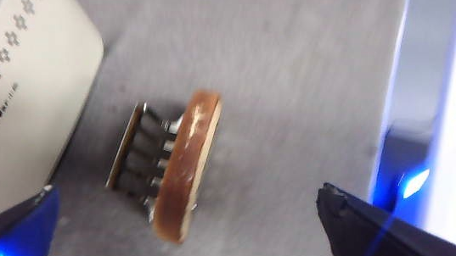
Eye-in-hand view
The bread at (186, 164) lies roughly 4.0 inches from the fingertips.
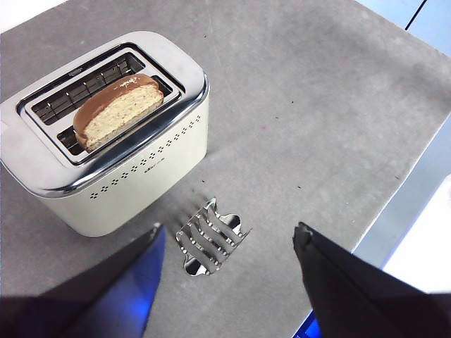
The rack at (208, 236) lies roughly 15.0 inches from the fingertips.
